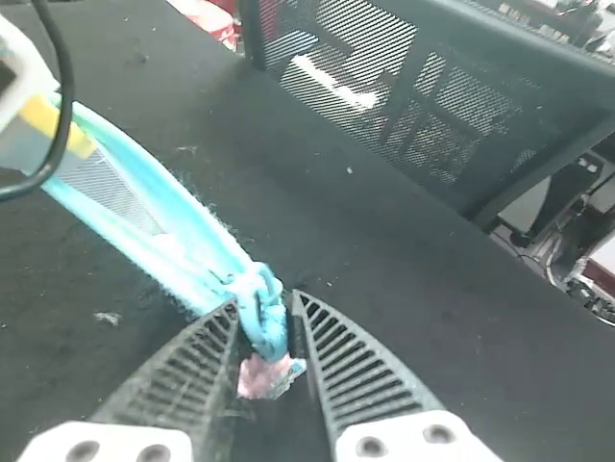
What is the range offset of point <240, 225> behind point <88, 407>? 11.9 centimetres
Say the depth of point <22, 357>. 28.1 centimetres
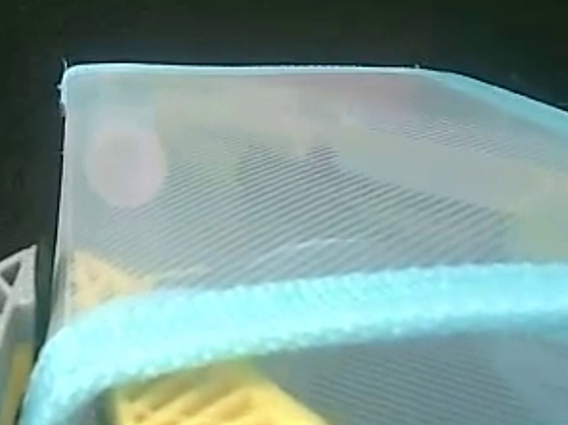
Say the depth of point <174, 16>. 29.7 centimetres
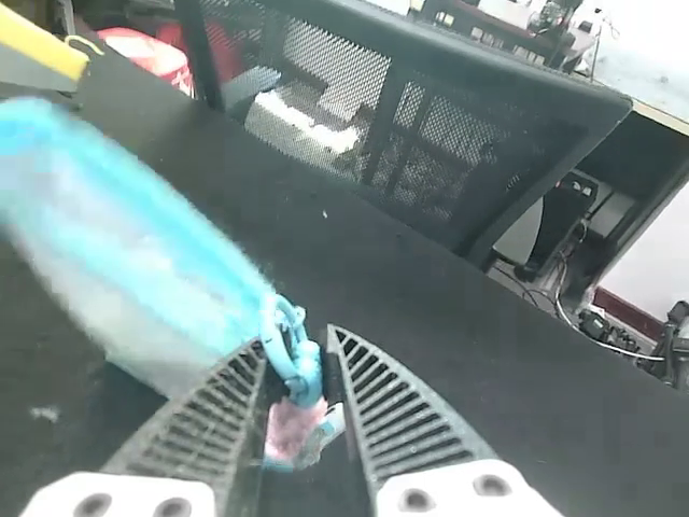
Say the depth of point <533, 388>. 38.3 centimetres
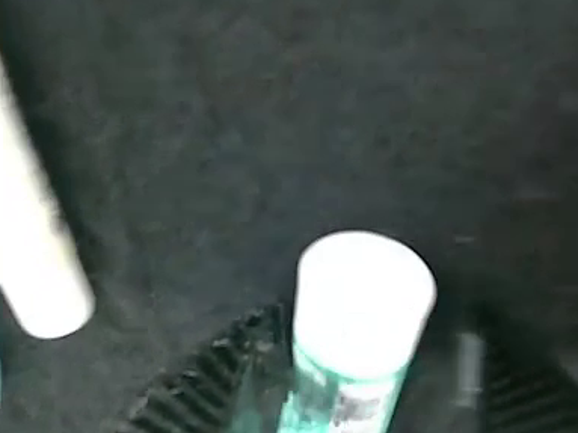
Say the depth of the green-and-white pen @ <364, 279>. 11.2 centimetres
